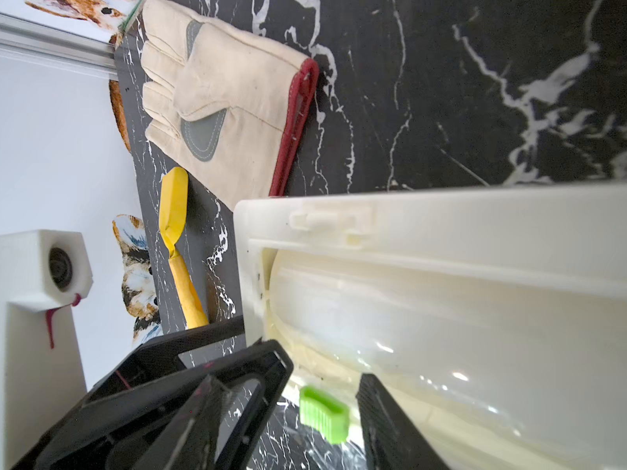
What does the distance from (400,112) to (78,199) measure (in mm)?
512

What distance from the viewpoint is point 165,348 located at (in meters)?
0.128

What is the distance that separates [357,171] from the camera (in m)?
0.167

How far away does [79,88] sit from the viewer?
15.61 inches

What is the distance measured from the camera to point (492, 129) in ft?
0.407

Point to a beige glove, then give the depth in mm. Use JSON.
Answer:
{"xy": [227, 102], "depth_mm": 219}

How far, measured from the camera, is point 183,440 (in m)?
0.061

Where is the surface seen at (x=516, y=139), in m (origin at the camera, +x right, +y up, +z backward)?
(0.085, 0.038, -0.120)

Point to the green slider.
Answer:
(323,413)

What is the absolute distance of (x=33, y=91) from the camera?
359mm

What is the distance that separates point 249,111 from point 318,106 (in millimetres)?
63

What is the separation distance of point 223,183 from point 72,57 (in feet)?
1.276

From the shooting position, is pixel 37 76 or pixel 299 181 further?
pixel 37 76

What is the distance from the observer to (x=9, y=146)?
346 millimetres

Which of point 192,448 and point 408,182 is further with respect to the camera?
point 408,182

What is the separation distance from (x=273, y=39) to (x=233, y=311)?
9.33 inches

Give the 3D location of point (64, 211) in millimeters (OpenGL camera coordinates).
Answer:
(-409, 36, -397)

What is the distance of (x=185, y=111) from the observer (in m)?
0.258
